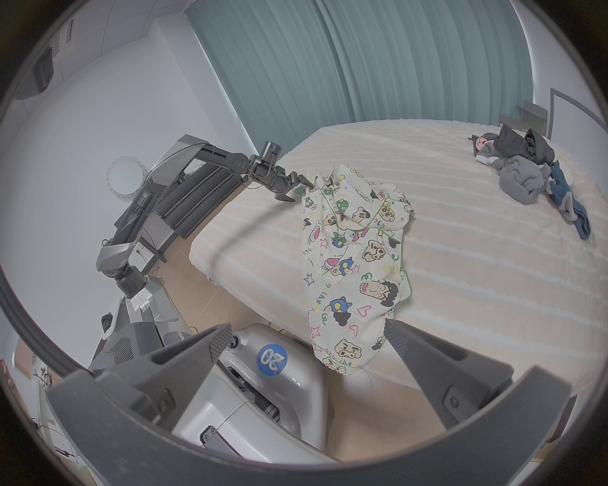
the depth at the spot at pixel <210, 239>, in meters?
roughly 0.614 m

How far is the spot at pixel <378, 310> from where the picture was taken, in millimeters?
roughly 208 mm

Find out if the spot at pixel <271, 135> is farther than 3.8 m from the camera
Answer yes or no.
no

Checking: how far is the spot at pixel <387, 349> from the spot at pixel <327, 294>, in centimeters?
roughly 14.0 cm

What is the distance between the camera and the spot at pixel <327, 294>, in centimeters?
roughly 29.3 cm

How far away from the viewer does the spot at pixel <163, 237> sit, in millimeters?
roughly 1813 mm

